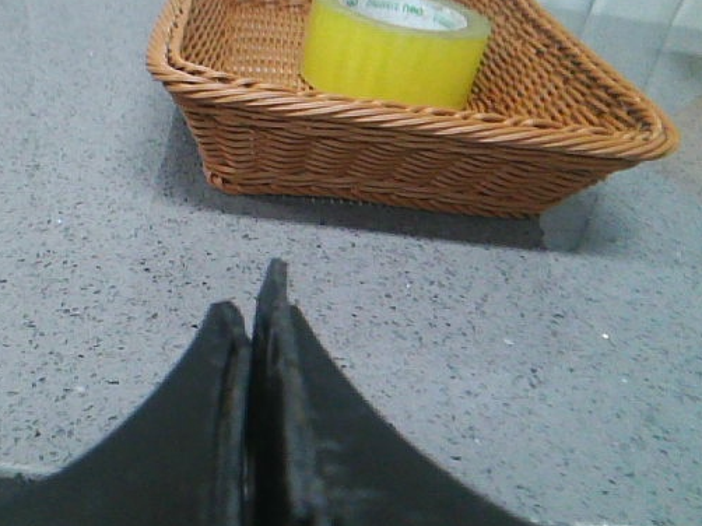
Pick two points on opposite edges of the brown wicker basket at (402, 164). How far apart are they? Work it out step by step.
True span ≈ 24.1 cm
Edge pixels: (149, 51), (642, 95)
Span in pixels = √((642 − 149)² + (95 − 51)²) = 495 px
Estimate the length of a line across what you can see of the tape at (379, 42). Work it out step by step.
True span ≈ 10.5 cm
Edge pixels: (307, 33), (482, 55)
Span in pixels = √((482 − 307)² + (55 − 33)²) = 176 px
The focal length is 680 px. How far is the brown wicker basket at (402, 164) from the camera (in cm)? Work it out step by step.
Distance = focal length × true span ÷ span in pixels = 680 × 24.1 ÷ 495 = 33.1 cm
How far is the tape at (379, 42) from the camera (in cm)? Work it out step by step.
Distance = focal length × true span ÷ span in pixels = 680 × 10.5 ÷ 176 = 40.6 cm
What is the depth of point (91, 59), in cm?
46.0
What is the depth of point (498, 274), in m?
0.31
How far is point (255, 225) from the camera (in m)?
0.32
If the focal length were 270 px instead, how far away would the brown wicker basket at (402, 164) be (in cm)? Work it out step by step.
Distance = focal length × true span ÷ span in pixels = 270 × 24.1 ÷ 495 = 13.1 cm
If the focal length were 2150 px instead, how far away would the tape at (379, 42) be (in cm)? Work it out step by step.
Distance = focal length × true span ÷ span in pixels = 2150 × 10.5 ÷ 176 = 128.3 cm
